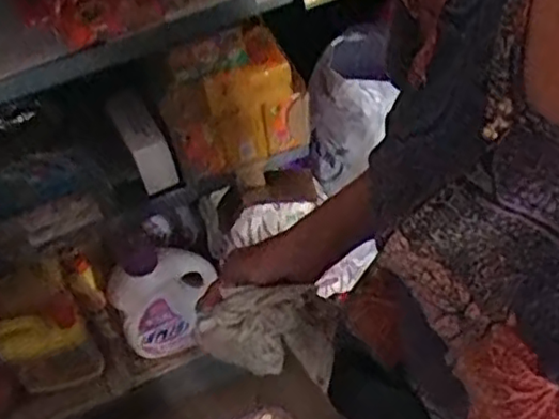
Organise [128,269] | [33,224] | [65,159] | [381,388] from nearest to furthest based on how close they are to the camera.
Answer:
[381,388]
[65,159]
[33,224]
[128,269]

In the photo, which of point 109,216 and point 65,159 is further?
point 109,216

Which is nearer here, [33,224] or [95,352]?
[33,224]

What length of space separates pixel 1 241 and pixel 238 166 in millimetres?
369

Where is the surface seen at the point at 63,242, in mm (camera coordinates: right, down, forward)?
(-320, 48, 1079)

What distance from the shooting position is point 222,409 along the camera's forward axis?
148.4cm

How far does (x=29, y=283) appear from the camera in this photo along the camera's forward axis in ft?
4.334

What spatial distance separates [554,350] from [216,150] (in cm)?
85.0

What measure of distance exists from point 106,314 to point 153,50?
1.941 feet

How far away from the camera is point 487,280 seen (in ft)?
1.036

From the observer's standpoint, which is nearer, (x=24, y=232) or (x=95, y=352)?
(x=24, y=232)

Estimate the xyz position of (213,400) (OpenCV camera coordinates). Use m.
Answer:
(-0.134, 0.386, 1.466)

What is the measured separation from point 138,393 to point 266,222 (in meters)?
0.410

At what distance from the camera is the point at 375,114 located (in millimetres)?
1169

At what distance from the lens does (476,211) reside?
0.291 metres

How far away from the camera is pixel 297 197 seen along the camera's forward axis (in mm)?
1227

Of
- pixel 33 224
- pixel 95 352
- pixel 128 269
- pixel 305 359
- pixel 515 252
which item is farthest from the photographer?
pixel 95 352

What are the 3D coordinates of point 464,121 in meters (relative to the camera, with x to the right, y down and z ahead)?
(0.076, -0.036, 0.294)

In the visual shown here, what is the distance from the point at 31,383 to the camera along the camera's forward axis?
4.380 feet

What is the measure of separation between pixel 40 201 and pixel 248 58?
37.6cm

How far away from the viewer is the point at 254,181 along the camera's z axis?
1.169 metres

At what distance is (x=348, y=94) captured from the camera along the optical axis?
1.143m

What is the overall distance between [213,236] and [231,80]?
0.386 metres
